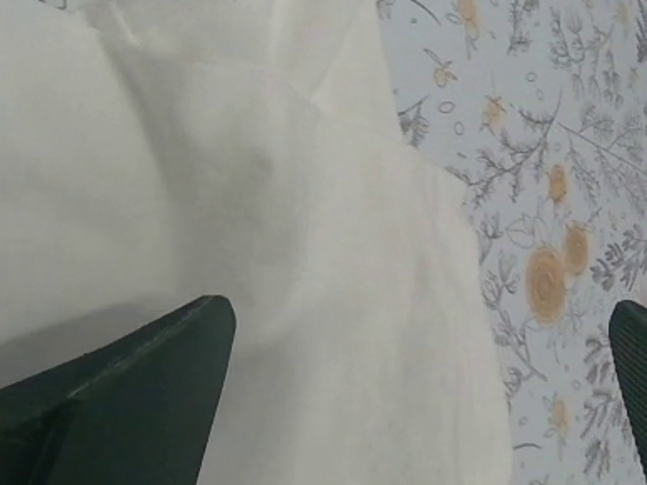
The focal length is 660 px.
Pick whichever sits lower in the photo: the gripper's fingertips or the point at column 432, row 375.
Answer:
the point at column 432, row 375
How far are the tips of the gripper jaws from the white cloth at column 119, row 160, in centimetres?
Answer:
8.4
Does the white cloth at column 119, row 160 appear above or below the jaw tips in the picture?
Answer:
above
